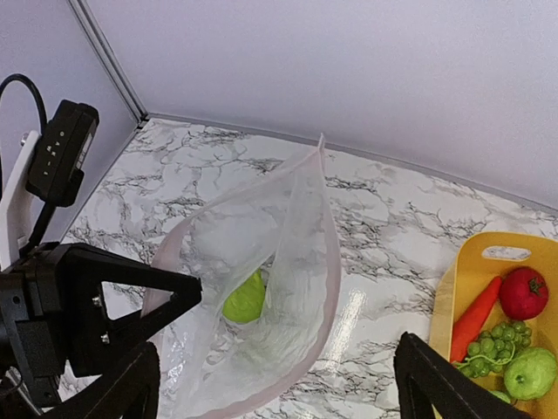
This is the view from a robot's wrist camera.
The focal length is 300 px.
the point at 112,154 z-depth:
70 centimeters
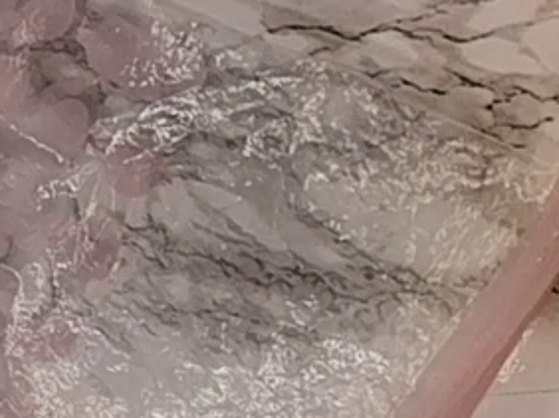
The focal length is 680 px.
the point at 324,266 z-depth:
24 centimeters
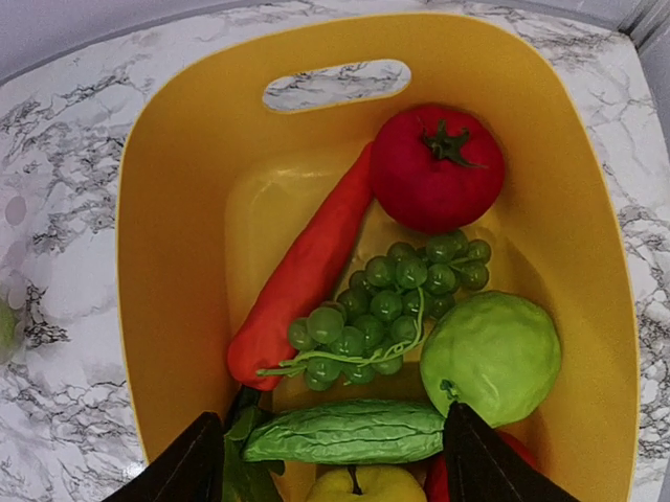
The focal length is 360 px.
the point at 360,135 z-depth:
23 centimeters
